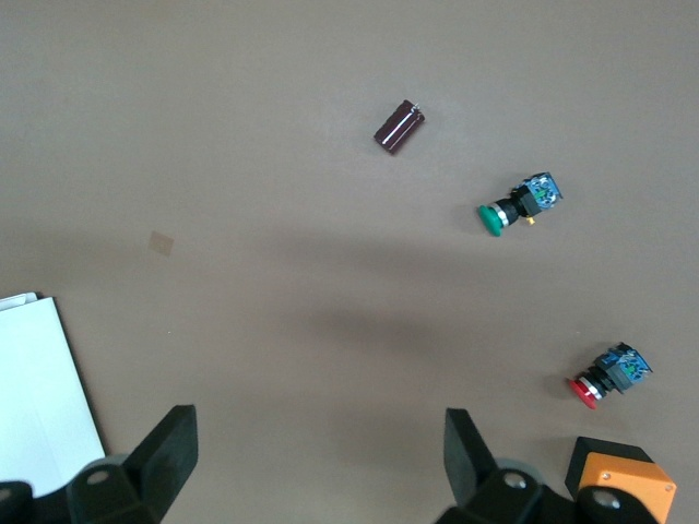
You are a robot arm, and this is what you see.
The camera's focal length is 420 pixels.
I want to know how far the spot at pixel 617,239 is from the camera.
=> Looks like 46.0cm.
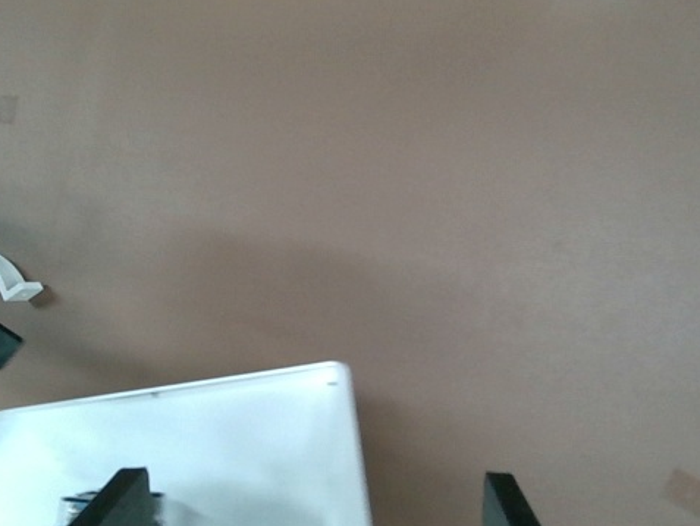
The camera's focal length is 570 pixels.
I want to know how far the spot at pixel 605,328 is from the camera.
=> Looks like 42.6cm.
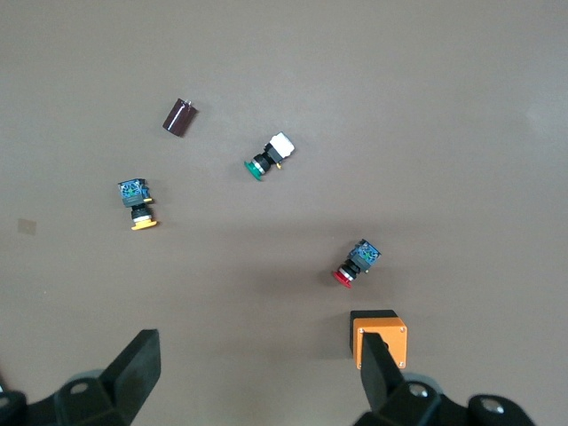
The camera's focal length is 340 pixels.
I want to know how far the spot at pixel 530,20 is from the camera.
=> Looks like 52.1cm.
